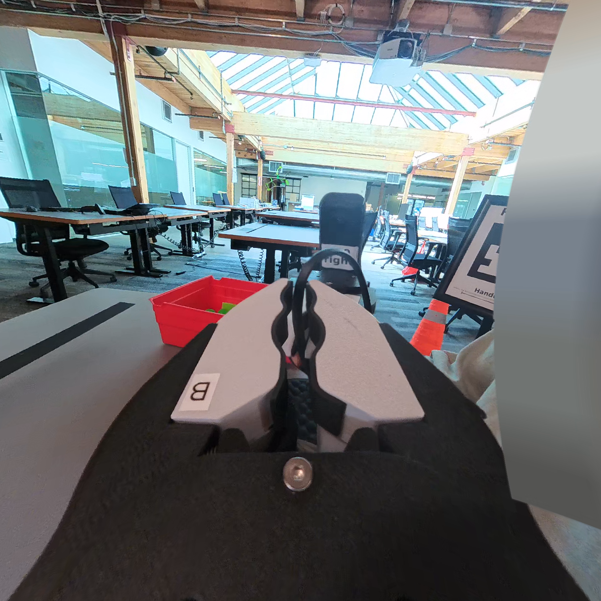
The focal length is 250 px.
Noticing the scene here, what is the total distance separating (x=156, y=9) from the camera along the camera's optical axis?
325.5 cm

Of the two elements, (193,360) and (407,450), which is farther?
(193,360)

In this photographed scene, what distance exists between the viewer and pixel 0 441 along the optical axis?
304 mm

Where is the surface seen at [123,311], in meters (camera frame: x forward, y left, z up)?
(0.660, 0.463, -0.029)

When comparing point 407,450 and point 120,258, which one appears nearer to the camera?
point 407,450

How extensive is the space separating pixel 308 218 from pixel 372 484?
9.576 ft

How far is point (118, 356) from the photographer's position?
48.0 cm

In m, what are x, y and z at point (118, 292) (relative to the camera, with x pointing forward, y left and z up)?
(0.779, 0.562, 0.025)

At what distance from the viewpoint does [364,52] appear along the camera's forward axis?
3.246 metres

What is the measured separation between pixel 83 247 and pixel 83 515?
3.176 metres

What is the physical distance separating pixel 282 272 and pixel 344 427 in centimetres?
295.7

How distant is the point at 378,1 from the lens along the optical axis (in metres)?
3.002

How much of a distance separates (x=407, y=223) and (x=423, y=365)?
3.815 metres

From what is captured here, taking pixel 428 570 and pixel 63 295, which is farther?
pixel 63 295

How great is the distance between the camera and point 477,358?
1.192 feet

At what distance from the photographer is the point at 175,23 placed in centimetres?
331.0

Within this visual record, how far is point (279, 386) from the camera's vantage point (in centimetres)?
7.1

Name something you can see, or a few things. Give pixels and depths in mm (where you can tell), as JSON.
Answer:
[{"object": "black cable", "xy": [297, 312]}, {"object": "red bin", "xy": [182, 322], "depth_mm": 490}, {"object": "grey table", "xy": [65, 374], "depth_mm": 423}, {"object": "orange traffic cone", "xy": [429, 328], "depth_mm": 1461}]
